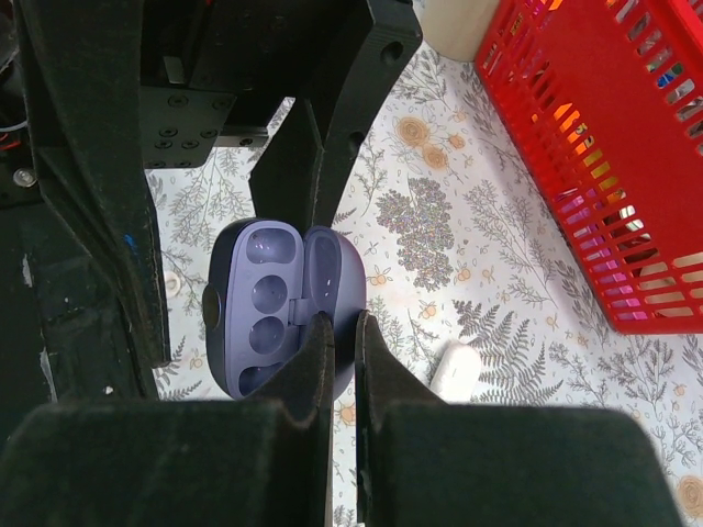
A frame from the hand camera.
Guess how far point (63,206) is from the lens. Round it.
Close to 5 in.
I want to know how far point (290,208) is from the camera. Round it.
7 in from the camera.
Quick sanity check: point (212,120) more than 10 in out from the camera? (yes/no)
No.
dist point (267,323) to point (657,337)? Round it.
Best guess: 21 in.
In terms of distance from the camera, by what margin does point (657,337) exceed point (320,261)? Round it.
That's about 14 in.
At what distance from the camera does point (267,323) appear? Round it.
About 6 in from the camera.
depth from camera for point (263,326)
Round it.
It's about 6 in away.
